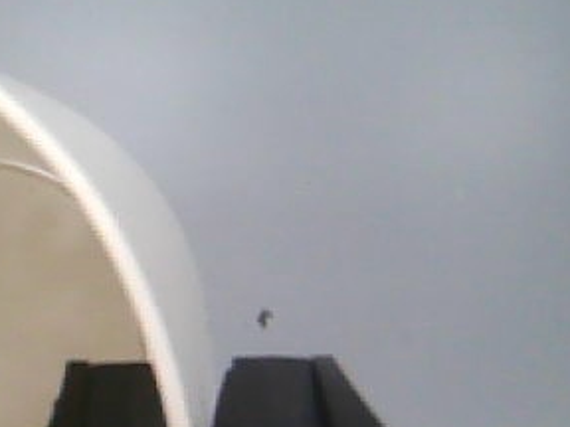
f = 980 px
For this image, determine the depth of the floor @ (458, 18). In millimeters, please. approx. 1701 mm
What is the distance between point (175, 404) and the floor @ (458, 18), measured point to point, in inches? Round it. approx. 66 in
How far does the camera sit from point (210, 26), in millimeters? approx. 1453 mm
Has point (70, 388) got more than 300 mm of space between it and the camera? no
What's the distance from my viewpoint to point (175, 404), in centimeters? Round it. approx. 10 cm
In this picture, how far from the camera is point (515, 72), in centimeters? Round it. approx. 163 cm
